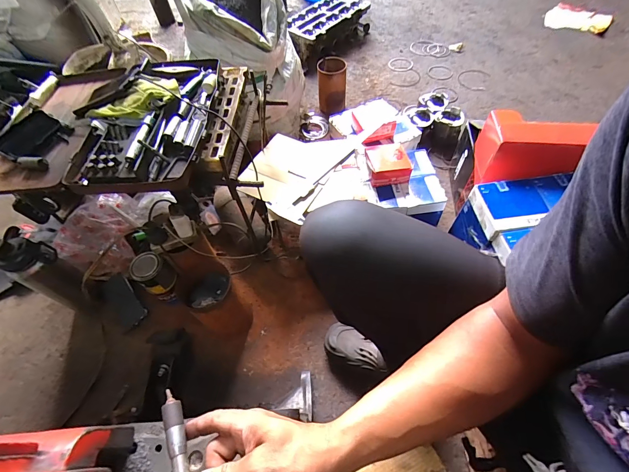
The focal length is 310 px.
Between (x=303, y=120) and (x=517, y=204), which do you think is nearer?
(x=517, y=204)

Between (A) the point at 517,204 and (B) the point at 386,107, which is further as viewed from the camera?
(B) the point at 386,107

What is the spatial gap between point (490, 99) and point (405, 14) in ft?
2.450

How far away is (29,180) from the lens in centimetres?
54.8

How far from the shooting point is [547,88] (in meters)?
1.161

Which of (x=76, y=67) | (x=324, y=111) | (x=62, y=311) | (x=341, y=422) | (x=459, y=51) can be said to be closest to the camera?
(x=341, y=422)

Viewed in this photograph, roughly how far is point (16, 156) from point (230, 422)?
2.068 ft

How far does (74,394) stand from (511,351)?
83.6 centimetres

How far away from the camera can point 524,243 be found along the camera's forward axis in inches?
12.41

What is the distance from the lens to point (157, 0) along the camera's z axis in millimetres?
1601

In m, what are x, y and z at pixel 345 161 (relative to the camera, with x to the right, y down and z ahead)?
(0.077, -0.186, 0.780)

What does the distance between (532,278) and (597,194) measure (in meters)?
0.091

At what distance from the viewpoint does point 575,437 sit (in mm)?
268

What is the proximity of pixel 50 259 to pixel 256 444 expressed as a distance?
626 millimetres

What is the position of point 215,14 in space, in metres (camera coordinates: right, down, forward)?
(-0.255, -0.570, 0.804)

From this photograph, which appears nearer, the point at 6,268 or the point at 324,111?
the point at 6,268

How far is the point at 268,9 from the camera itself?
81.0 cm

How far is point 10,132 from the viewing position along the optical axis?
0.574m

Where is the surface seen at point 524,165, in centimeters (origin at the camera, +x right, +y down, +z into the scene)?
(45.2, -15.2, 67.0)

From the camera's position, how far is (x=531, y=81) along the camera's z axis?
46.87 inches

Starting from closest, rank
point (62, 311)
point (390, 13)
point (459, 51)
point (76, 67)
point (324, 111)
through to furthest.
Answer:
1. point (62, 311)
2. point (76, 67)
3. point (324, 111)
4. point (459, 51)
5. point (390, 13)

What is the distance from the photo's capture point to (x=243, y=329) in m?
0.701

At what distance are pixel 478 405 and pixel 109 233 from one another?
802mm
